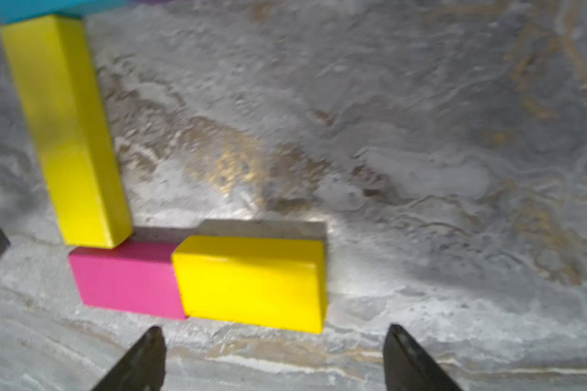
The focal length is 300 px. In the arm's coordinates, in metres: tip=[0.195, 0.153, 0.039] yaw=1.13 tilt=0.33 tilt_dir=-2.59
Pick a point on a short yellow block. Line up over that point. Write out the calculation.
Short yellow block: pixel (251, 281)
Spot straight below the gripper: (295, 300)
Offset right in the image ≈ -0.017 m
Offset up in the image ≈ 0.004 m
Image right, in the arm's axes = (cos(yaw), sin(yaw)) = (cos(1.13), sin(1.13)) = (0.427, 0.904)
Image up, in the arm's axes = (-sin(yaw), cos(yaw)) = (-0.904, 0.427)
Move = offset right × image right + offset up × image up = -0.017 × (0.427, 0.904) + 0.004 × (-0.904, 0.427) = (-0.011, -0.014) m
Target = tip + move = (0.195, 0.153) + (-0.011, -0.014) = (0.184, 0.139) m
Length of the move = √((-0.011)² + (-0.014)²) = 0.018 m
Lined up before moving (within 0.02 m)? 0.018 < 0.02, so yes
